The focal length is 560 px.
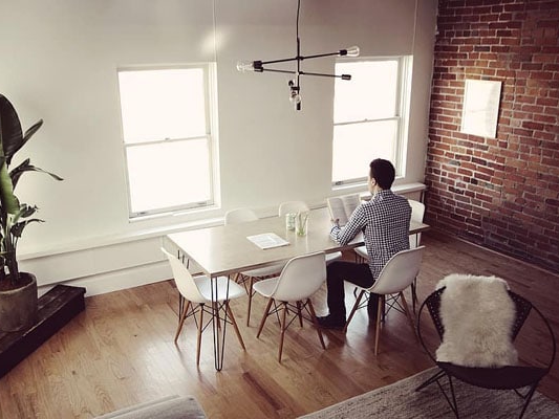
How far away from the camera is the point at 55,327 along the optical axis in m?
4.36

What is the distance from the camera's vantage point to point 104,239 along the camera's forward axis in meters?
4.89

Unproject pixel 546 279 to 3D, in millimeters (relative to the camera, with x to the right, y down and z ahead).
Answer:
(2530, 660, 5330)

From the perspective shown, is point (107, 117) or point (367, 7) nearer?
point (107, 117)

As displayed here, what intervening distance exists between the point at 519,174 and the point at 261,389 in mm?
3539

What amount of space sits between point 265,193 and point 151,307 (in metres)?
1.65

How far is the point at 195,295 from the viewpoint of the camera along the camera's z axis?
375 cm

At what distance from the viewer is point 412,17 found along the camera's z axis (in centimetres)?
605

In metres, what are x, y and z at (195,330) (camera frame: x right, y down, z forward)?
(-0.66, 0.96, 4.39)

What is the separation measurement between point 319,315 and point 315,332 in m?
0.26

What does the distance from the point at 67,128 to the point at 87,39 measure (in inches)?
29.1

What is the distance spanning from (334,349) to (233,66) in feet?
8.78

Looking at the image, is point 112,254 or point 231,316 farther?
point 112,254

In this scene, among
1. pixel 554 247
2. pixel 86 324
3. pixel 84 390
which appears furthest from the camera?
pixel 554 247

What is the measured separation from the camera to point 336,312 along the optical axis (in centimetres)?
441

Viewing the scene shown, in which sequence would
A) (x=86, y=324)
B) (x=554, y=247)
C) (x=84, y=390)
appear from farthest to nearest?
1. (x=554, y=247)
2. (x=86, y=324)
3. (x=84, y=390)

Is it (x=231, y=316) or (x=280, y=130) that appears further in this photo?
(x=280, y=130)

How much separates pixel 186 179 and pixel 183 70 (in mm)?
1016

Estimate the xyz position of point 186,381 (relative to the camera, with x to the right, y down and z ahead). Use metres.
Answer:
(-0.63, 1.17, 3.75)

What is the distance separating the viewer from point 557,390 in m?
3.68

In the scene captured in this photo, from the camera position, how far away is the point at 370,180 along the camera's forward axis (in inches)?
160

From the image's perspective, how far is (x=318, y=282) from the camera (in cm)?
388

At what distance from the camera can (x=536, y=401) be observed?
11.6ft
